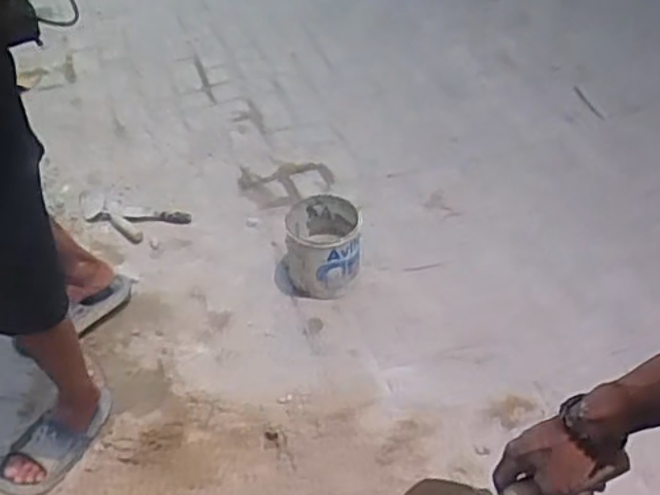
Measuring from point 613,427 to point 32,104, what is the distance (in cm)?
210.6

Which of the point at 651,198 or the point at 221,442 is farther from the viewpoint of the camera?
the point at 651,198

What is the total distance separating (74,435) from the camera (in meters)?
1.54

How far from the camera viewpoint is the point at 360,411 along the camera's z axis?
1.57 meters

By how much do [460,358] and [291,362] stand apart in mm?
373

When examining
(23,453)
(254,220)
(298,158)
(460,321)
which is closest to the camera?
(23,453)

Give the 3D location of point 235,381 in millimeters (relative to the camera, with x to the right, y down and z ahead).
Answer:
(-208, 292, 1657)

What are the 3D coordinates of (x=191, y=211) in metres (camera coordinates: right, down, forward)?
(-0.367, -0.096, 2.010)

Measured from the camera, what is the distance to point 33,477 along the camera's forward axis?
1.45 metres

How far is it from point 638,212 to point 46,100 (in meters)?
1.74

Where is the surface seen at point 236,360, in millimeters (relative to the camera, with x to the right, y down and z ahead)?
(-211, 253, 1705)

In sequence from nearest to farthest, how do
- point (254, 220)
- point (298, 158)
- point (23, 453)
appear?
point (23, 453)
point (254, 220)
point (298, 158)

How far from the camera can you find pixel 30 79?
7.648 feet

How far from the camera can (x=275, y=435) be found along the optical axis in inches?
59.01

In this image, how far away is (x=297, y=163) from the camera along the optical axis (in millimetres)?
2157

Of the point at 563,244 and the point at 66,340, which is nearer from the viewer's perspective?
the point at 66,340

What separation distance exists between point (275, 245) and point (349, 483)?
70.8 centimetres

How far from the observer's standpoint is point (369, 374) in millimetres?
1640

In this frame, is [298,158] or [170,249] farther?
[298,158]

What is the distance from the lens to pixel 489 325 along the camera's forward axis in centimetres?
176.1

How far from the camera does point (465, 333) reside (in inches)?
68.52

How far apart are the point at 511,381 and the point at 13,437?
3.373 ft

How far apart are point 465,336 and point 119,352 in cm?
79.3
